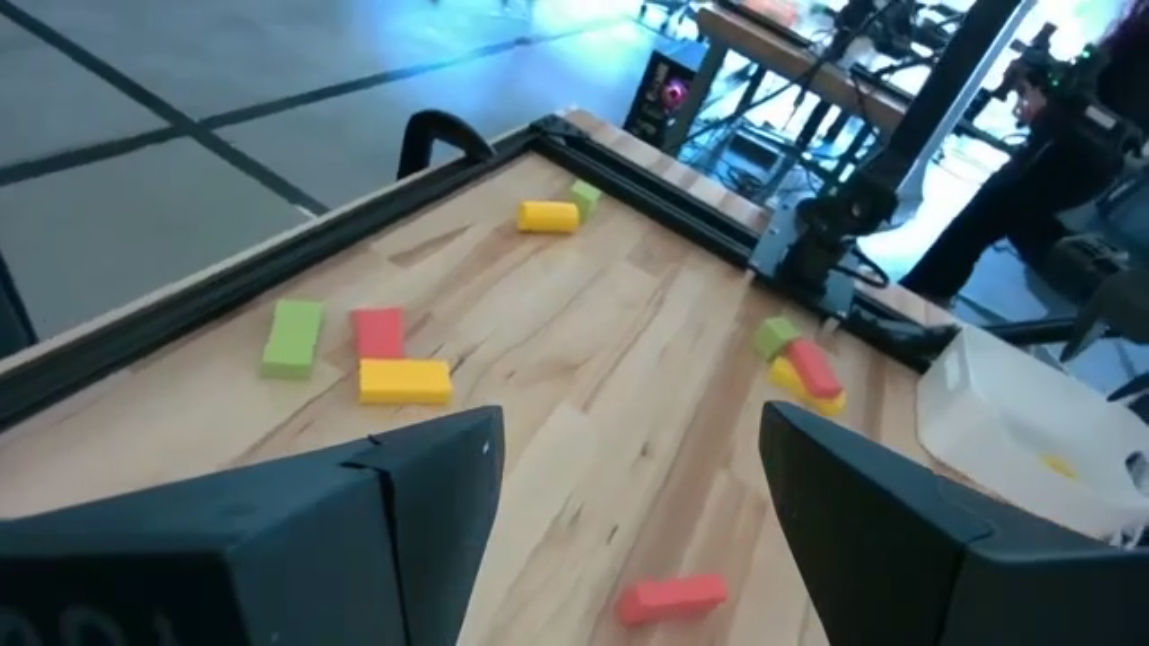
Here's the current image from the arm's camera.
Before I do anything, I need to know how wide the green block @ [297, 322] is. About 3.1 centimeters.
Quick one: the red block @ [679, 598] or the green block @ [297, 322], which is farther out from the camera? The green block.
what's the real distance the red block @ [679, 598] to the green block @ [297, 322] About 31.0 centimeters.
